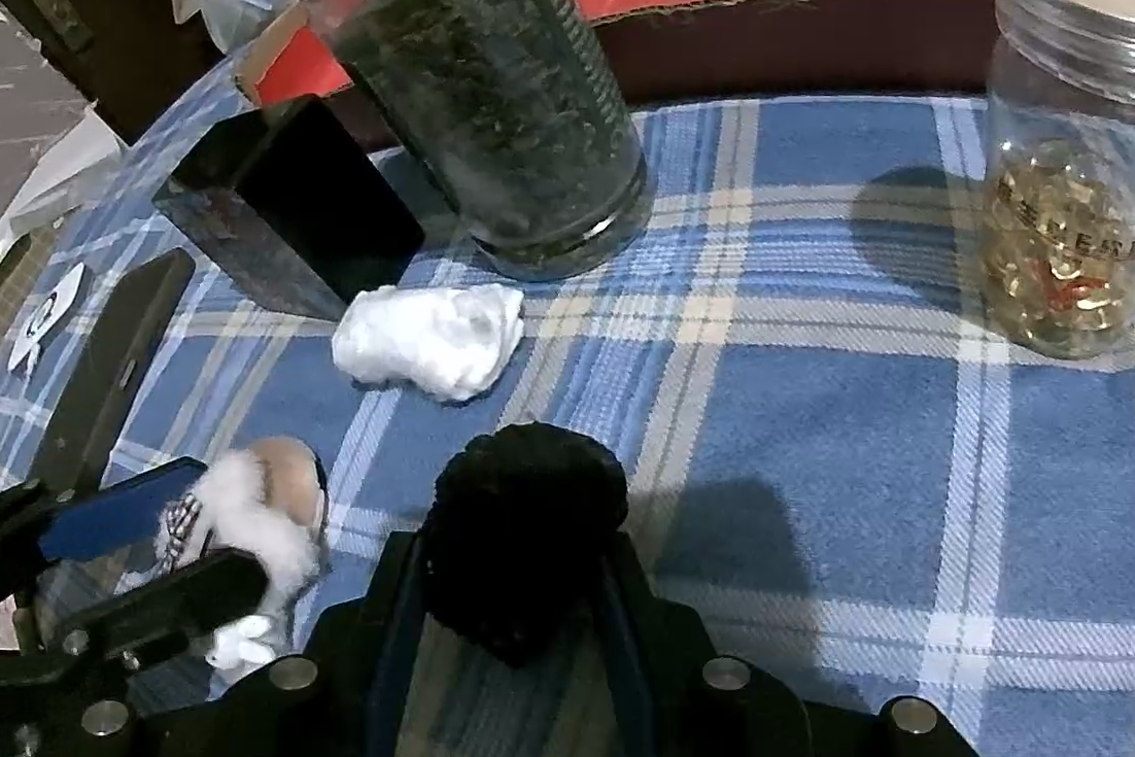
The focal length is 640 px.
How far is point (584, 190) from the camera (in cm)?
15.4
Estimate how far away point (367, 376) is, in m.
0.172
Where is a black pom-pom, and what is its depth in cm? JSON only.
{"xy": [522, 521], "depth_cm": 11.1}
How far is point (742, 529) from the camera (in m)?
0.115
